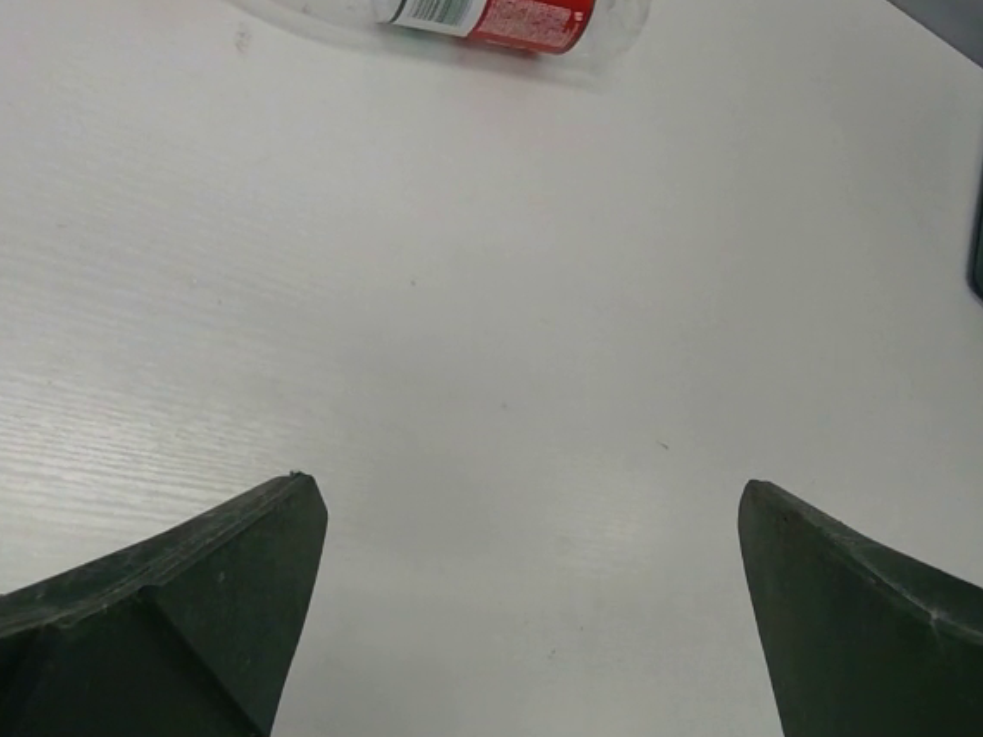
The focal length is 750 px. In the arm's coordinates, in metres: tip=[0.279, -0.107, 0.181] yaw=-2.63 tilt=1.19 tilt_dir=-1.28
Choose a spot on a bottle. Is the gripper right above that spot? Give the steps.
Bottle: pixel (580, 21)
Spot straight below the gripper: (334, 544)
Error right in the picture ≈ 0.088 m
Error up in the picture ≈ 0.249 m
Picture right, in the arm's axes = (cos(yaw), sin(yaw)) = (cos(-2.63), sin(-2.63)) = (-0.872, -0.490)
Picture up, in the arm's axes = (-sin(yaw), cos(yaw)) = (0.490, -0.872)
Move = error right · picture right + error up · picture up = 0.088 · (-0.872, -0.490) + 0.249 · (0.490, -0.872) = (0.045, -0.260) m
Goal = tip + move = (0.279, -0.107) + (0.045, -0.260) = (0.324, -0.367) m
Length of the move = √(0.045² + (-0.260)²) = 0.264 m
Lined up (within 0.02 m)? 0.264 ≥ 0.02, so no
